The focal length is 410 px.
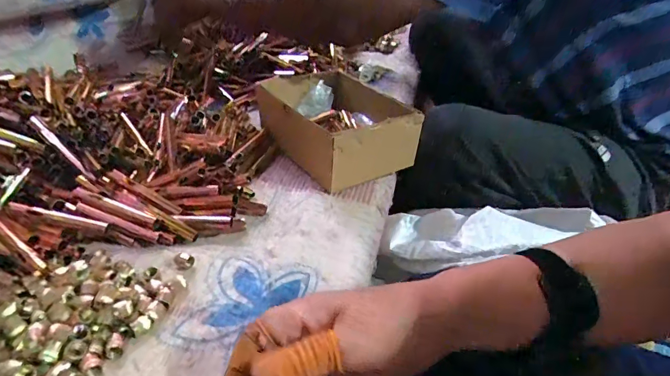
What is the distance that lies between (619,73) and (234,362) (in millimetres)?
607

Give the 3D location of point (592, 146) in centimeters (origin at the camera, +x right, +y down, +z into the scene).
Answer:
(35.4, -5.7, 57.0)

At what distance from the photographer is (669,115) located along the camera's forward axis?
1.858 ft

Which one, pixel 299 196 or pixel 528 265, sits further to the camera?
pixel 299 196

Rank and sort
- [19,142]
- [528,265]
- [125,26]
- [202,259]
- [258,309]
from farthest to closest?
[125,26] → [19,142] → [202,259] → [258,309] → [528,265]

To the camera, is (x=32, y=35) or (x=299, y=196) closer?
(x=299, y=196)

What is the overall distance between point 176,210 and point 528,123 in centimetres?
45.8

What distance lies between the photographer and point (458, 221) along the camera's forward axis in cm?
44.1

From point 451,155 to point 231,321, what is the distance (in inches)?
14.87

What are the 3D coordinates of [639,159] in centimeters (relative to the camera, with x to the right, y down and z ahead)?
(42.0, -3.9, 57.1)

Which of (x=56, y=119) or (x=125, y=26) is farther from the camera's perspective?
(x=125, y=26)

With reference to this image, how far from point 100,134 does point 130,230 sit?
0.511ft

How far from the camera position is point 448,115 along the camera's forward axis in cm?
54.1

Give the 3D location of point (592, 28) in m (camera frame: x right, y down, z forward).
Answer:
(0.325, -0.202, 0.525)

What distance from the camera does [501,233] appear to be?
1.324ft

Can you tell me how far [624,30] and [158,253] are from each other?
0.605 m

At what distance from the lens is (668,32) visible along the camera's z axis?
1.754ft

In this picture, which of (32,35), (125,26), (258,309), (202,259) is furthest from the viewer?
(125,26)

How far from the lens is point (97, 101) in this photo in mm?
518

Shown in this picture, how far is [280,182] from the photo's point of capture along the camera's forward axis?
48.5cm

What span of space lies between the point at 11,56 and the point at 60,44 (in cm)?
12.8

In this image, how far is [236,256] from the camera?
14.31 inches

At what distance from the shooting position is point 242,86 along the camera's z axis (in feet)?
2.256
